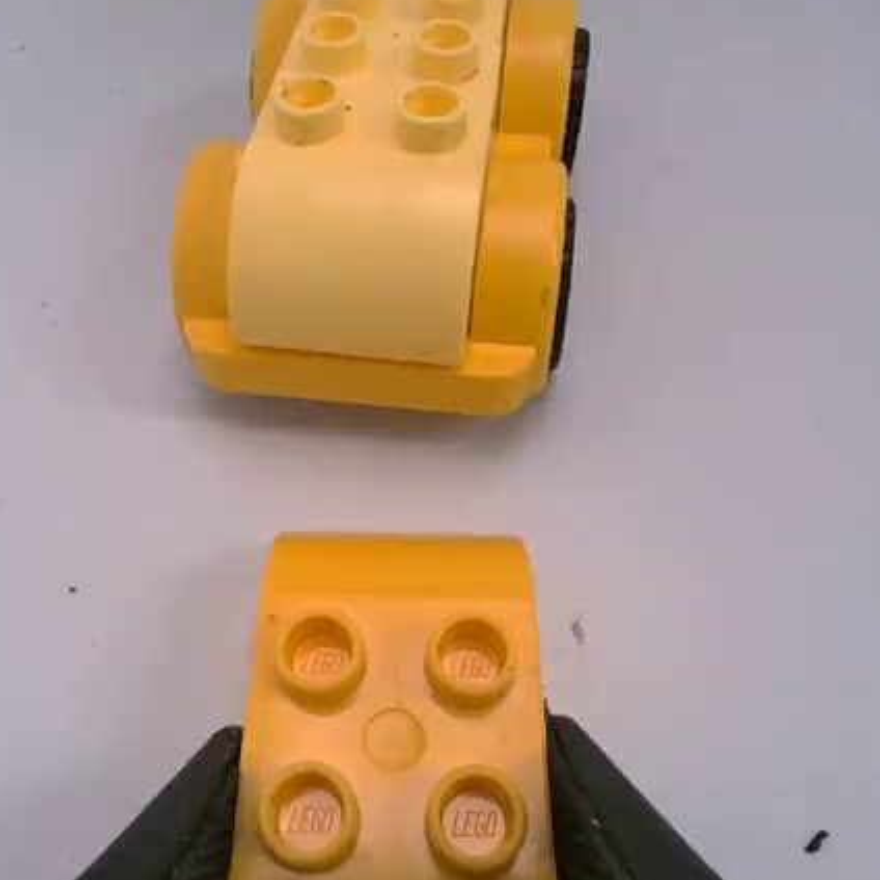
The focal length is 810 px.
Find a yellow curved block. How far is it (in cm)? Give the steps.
Location: (395, 839)
Edges: (243, 749), (544, 749)
Apparent span = 544 − 243 = 301 px
Real span ≈ 3.2 cm
Distance = focal length × real span / apparent span = 810 × 3.2 / 301 = 8.6 cm
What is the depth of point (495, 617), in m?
0.093
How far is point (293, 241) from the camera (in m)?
0.104
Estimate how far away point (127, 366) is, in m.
0.140
